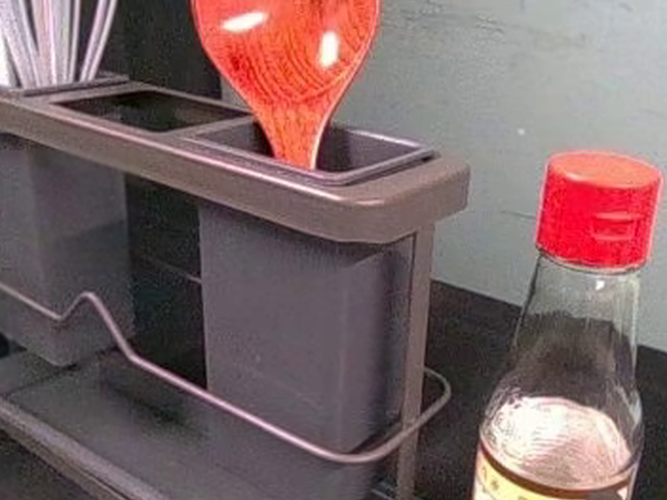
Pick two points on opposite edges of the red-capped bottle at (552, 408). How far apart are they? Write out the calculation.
Real size ≈ 4.3 cm
Opposite edges: (492, 395), (641, 429)
Size in the image = √((641 - 492)² + (429 - 395)²) = 153 px
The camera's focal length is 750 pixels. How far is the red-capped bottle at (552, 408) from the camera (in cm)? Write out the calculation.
Depth = focal length · real size / size in the image = 750 · 4.3 / 153 = 21.1 cm
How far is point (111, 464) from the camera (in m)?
0.308
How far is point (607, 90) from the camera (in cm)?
72.0
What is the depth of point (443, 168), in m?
0.219
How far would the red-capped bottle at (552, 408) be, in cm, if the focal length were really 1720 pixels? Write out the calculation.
Depth = focal length · real size / size in the image = 1720 · 4.3 / 153 = 48.3 cm
